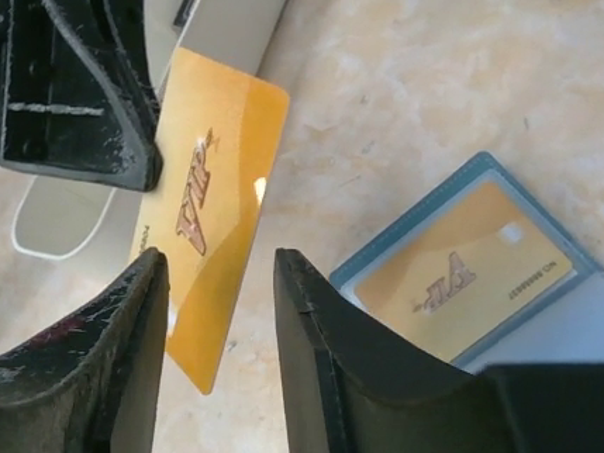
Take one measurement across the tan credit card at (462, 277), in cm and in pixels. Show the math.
True size ≈ 5.3 cm
Endpoints: (424, 231), (500, 323)
Apparent size = √((500 − 424)² + (323 − 231)²) = 119 px
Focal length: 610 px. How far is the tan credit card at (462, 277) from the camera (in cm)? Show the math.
Distance from the camera = focal length × true size ÷ apparent size = 610 × 5.3 ÷ 119 = 27.2 cm
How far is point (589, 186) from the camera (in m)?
0.28
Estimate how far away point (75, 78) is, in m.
0.22
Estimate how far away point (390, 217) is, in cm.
34.1
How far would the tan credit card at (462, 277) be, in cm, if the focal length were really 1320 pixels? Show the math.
Distance from the camera = focal length × true size ÷ apparent size = 1320 × 5.3 ÷ 119 = 58.8 cm
